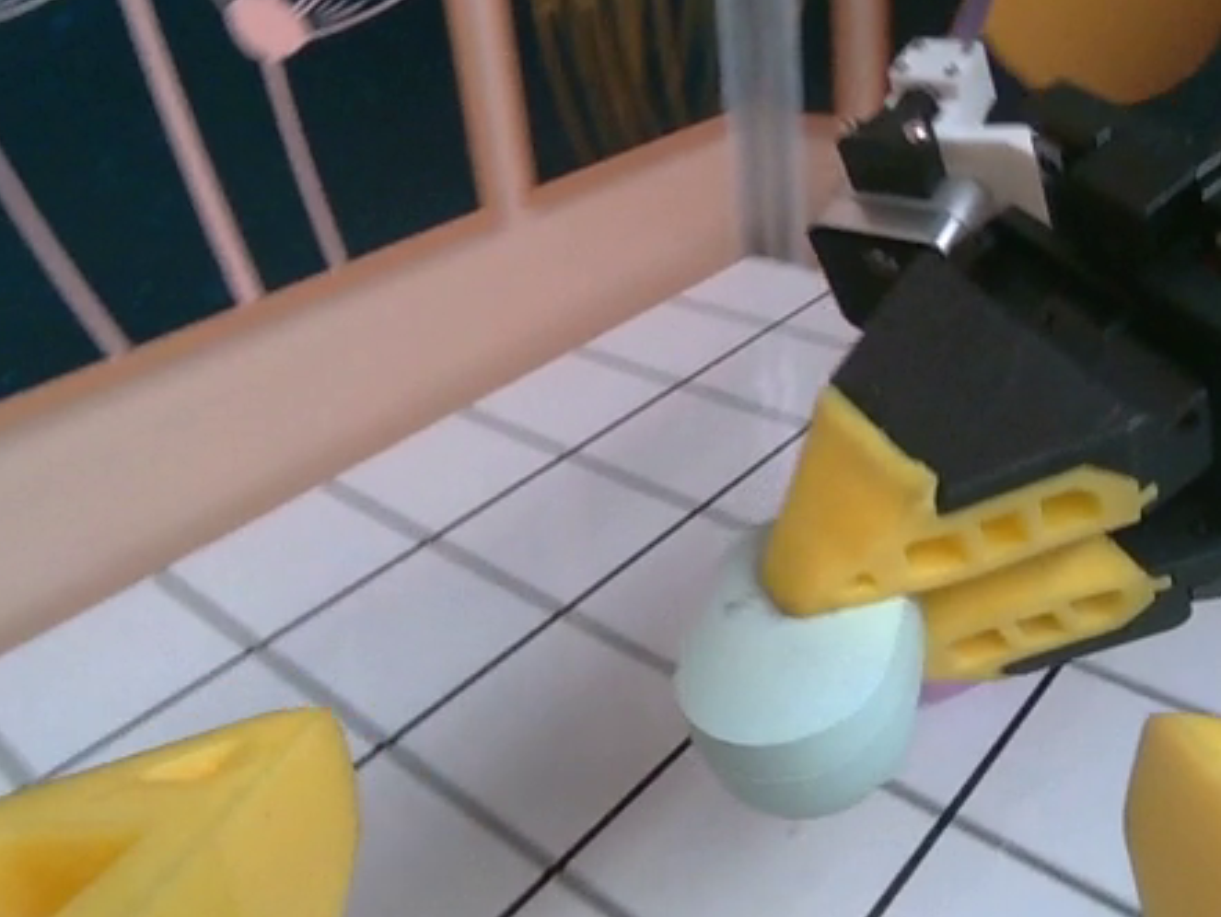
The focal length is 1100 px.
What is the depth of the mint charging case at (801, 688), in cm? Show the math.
Actual size: about 4.2 cm
Edge pixels: (689, 636), (909, 739)
Apparent size = sqrt((909 - 689)^2 + (739 - 636)^2) = 243 px
Depth = focal length * actual size / apparent size = 1100 * 4.2 / 243 = 19.0 cm
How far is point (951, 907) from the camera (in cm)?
36.0
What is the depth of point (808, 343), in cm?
74.0
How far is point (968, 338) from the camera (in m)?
0.197
